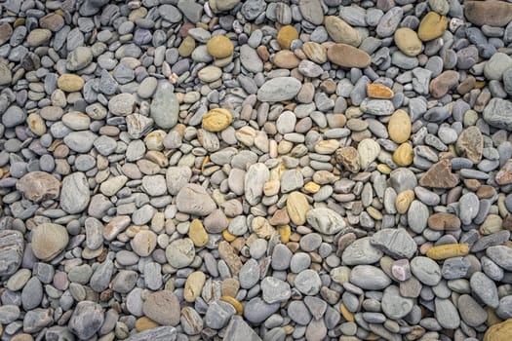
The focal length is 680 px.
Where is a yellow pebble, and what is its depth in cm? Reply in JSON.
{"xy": [448, 251], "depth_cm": 94.3}
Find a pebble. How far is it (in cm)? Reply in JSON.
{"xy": [165, 106], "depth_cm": 107.3}
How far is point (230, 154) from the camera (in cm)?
105.0
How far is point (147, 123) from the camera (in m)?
1.065
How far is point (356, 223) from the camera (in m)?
0.995
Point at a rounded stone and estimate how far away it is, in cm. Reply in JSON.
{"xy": [49, 241], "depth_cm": 99.2}
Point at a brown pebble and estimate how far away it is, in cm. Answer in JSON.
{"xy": [444, 221], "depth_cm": 95.7}
